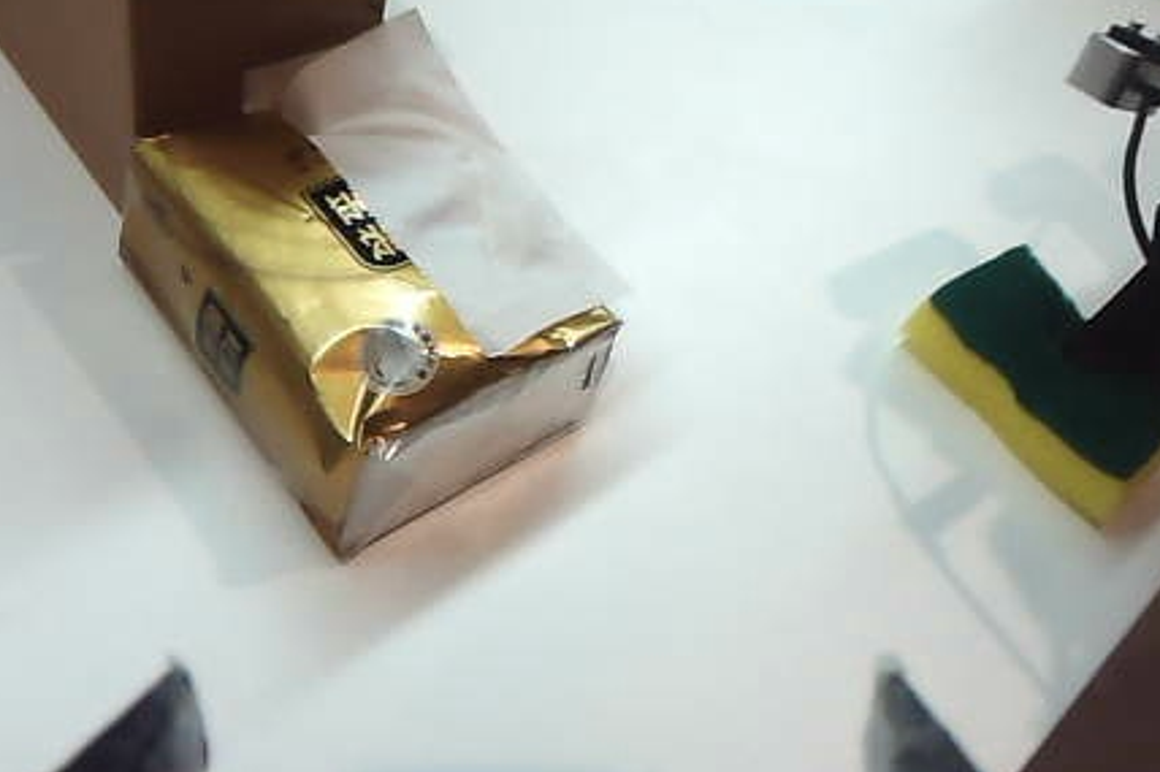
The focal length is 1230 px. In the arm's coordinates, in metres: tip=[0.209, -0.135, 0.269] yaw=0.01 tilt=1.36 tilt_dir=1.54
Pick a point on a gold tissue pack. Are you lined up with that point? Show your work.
Gold tissue pack: pixel (367, 356)
Spot straight below the gripper: below the picture
Error right in the picture ≈ -0.035 m
Error up in the picture ≈ 0.192 m
Picture right, in the arm's axes = (cos(yaw), sin(yaw)) = (cos(0.01), sin(0.01)) = (1.000, 0.010)
Picture up, in the arm's axes = (-sin(yaw), cos(yaw)) = (-0.010, 1.000)
Move = error right × picture right + error up × picture up = -0.035 × (1.000, 0.010) + 0.192 × (-0.010, 1.000) = (-0.037, 0.192) m
Goal = tip + move = (0.209, -0.135) + (-0.037, 0.192) = (0.172, 0.057) m
Length of the move = √((-0.037)² + 0.192²) = 0.196 m
Lined up (within 0.02 m)? 0.196 ≥ 0.02, so no
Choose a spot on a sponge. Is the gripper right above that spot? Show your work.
Sponge: pixel (1055, 377)
Spot straight below the gripper: below the picture
Error right in the picture ≈ 0.219 m
Error up in the picture ≈ 0.279 m
Picture right, in the arm's axes = (cos(yaw), sin(yaw)) = (cos(0.01), sin(0.01)) = (1.000, 0.010)
Picture up, in the arm's axes = (-sin(yaw), cos(yaw)) = (-0.010, 1.000)
Move = error right × picture right + error up × picture up = 0.219 × (1.000, 0.010) + 0.279 × (-0.010, 1.000) = (0.216, 0.281) m
Goal = tip + move = (0.209, -0.135) + (0.216, 0.281) = (0.425, 0.146) m
Length of the move = √(0.216² + 0.281²) = 0.354 m
Lined up (within 0.02 m)? 0.354 ≥ 0.02, so no
